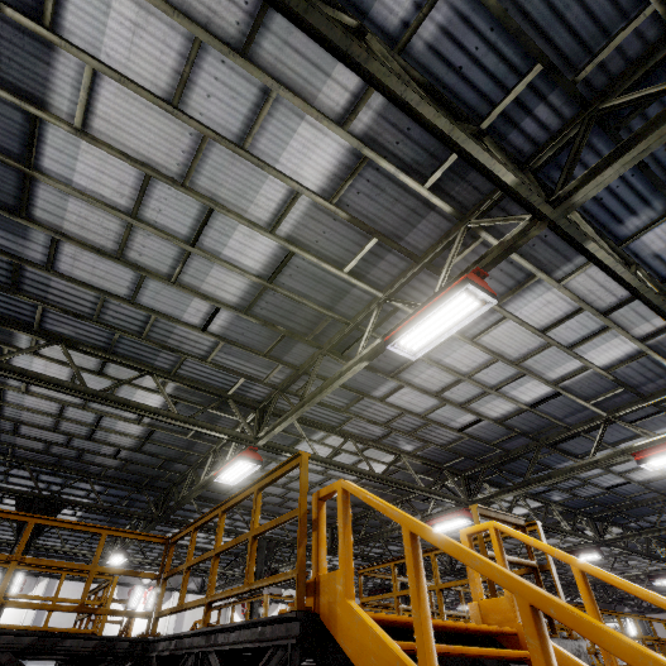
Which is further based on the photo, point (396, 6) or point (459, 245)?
point (459, 245)

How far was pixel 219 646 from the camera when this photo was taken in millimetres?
3946

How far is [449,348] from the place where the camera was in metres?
8.71

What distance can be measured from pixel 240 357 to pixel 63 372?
4312 mm

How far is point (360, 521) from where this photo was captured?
59.2ft

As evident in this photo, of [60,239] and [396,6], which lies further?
[60,239]

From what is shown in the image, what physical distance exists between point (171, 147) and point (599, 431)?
11.7 m

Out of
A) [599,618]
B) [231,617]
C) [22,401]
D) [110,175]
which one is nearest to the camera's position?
[599,618]

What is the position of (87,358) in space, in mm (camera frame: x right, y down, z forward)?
(-5519, 564, 8779)

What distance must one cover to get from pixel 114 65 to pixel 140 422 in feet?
29.1

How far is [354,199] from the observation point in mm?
5987

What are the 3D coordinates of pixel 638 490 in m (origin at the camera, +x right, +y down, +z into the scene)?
(11.00, 5.71, 15.22)

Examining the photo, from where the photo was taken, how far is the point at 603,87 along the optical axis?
196 inches

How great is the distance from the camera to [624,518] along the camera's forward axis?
17.7 metres

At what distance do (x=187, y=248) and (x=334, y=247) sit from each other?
2.39 meters

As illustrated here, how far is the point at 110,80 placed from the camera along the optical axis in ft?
15.4

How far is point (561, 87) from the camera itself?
496 cm

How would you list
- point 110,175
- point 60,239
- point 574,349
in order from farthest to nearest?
point 574,349, point 60,239, point 110,175

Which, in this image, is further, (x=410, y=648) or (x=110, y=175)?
(x=110, y=175)

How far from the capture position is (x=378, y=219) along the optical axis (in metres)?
6.26

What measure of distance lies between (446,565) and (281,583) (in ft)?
69.5

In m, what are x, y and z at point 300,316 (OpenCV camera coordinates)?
(-0.67, -0.32, 7.88)

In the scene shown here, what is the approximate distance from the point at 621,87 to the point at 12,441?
53.0 feet
